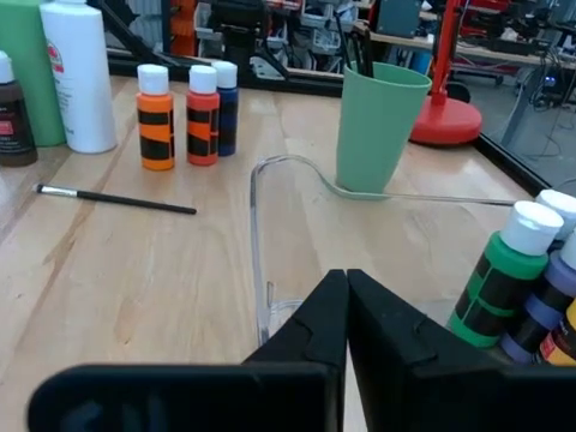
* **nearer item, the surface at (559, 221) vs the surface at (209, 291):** the surface at (559, 221)
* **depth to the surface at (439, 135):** 0.548 m
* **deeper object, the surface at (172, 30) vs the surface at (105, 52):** the surface at (172, 30)
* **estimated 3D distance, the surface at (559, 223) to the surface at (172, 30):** 2.632 m
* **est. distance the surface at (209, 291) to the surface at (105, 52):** 0.262 m
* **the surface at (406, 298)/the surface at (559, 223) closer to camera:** the surface at (559, 223)
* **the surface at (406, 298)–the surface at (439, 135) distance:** 0.337 m
